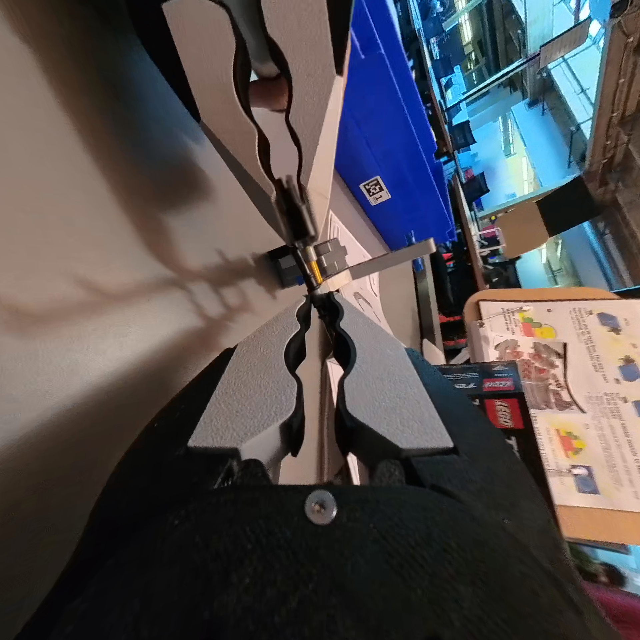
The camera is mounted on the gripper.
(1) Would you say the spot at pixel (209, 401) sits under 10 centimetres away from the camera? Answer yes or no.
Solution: yes
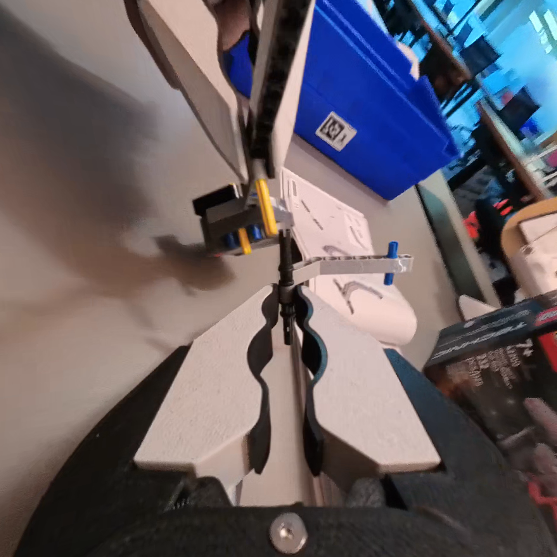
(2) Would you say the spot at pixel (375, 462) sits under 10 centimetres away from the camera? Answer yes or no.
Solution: yes
